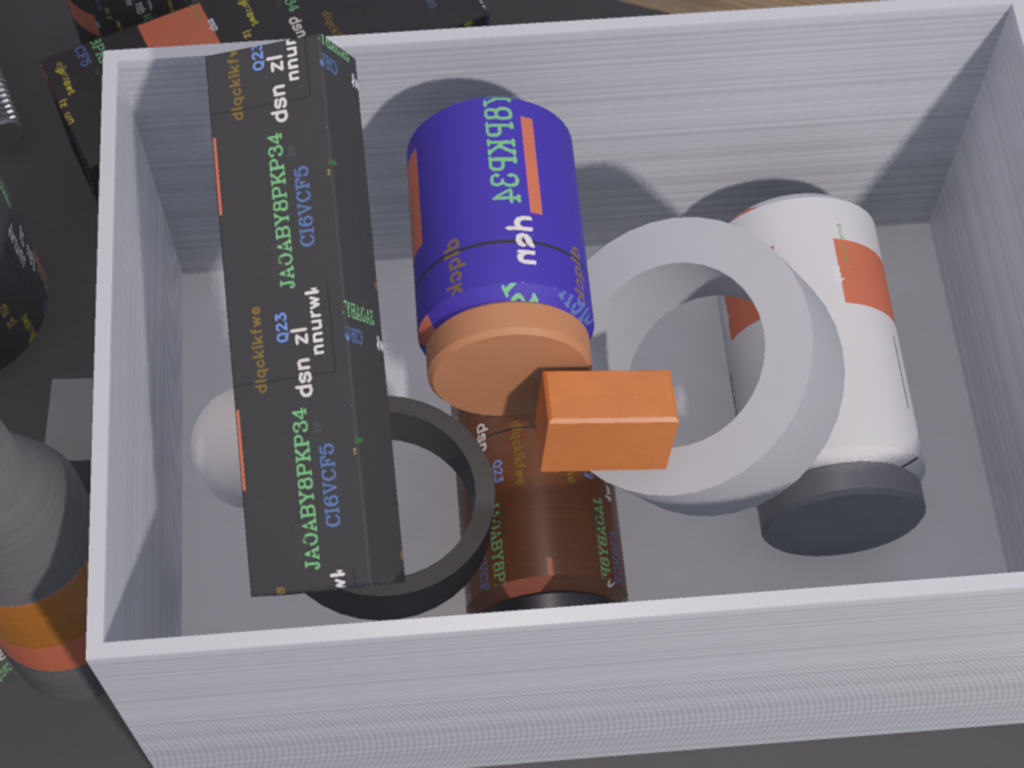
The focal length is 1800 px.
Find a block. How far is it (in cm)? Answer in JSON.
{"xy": [605, 420], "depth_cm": 67.2}
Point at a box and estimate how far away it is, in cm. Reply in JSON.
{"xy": [303, 319], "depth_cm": 64.9}
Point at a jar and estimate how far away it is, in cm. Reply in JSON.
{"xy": [497, 253], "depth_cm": 68.1}
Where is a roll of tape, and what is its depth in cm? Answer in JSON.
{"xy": [789, 374], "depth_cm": 69.2}
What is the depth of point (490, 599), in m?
0.74
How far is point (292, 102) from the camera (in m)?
0.66
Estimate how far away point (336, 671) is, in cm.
64.5
